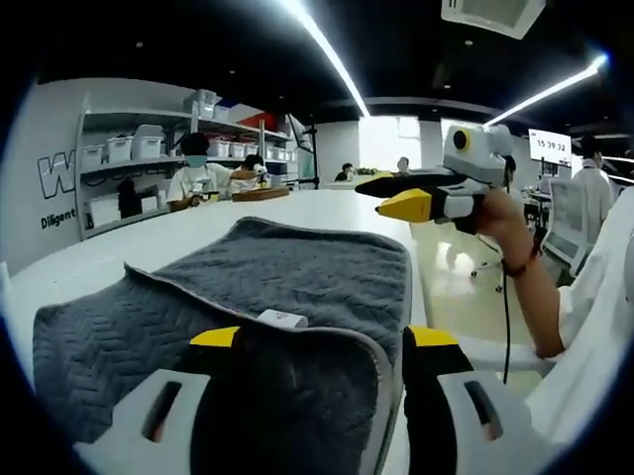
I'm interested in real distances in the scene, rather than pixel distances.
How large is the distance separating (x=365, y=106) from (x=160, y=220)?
4746mm

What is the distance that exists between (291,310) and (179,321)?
0.336 ft

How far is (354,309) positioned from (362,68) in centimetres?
397.4

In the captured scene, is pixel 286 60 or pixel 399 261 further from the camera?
pixel 286 60

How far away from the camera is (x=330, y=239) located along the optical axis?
361 millimetres

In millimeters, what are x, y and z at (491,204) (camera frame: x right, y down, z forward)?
(197, -37, 178)

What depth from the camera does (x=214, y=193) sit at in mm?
1276

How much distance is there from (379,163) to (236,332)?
5517mm

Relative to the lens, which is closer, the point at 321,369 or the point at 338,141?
the point at 321,369

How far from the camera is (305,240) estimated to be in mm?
368

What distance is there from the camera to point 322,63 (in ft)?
8.188

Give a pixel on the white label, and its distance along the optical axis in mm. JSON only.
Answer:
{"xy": [282, 319], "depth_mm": 137}

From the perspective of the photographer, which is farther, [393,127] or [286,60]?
[393,127]

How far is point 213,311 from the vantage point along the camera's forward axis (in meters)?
0.150

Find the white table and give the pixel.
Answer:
(89, 261)

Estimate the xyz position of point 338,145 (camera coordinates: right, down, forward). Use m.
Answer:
(0.478, -2.385, 5.145)

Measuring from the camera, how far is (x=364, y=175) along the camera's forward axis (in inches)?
135.25

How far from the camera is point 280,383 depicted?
0.311ft

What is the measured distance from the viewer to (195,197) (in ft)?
3.891
